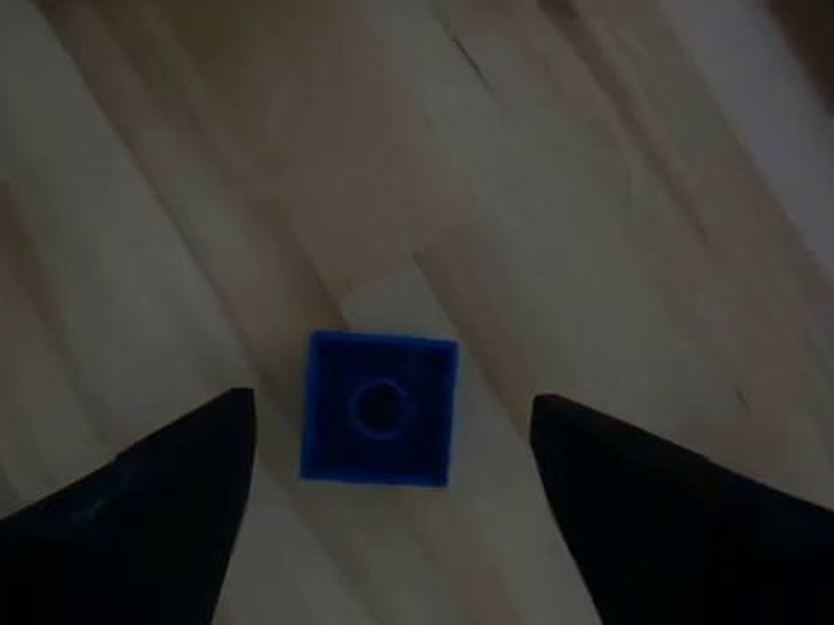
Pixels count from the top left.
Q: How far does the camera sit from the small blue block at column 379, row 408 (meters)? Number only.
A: 0.122
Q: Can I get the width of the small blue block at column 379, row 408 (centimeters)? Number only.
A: 3.1
